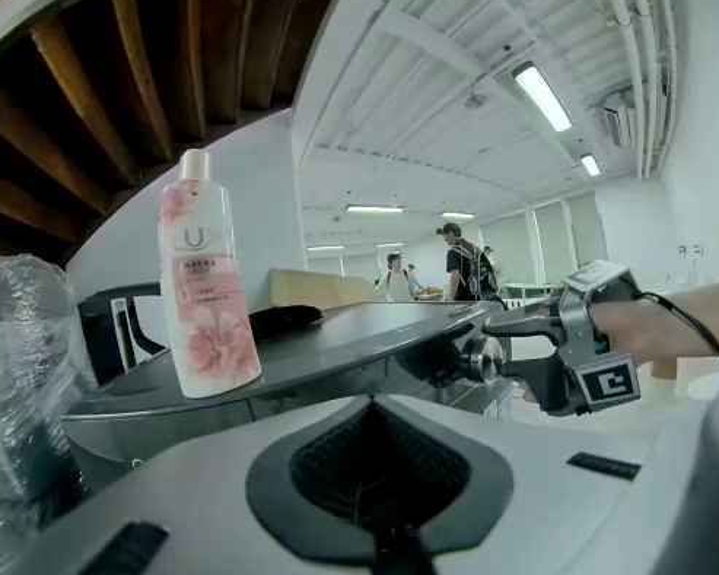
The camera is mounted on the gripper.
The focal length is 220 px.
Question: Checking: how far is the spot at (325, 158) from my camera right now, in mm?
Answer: 2324

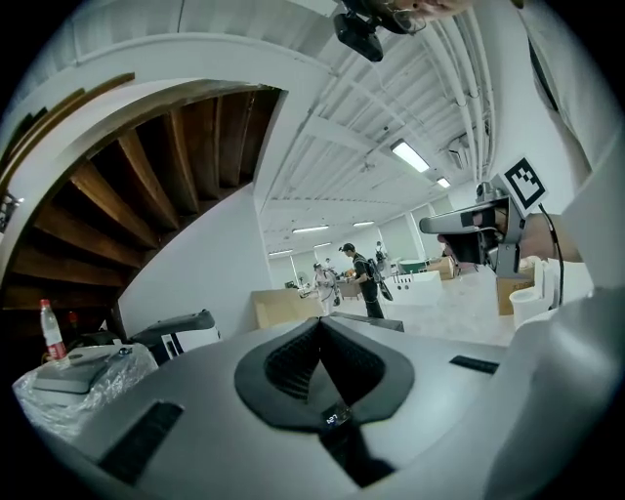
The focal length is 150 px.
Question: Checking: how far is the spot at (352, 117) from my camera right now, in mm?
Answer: 1230

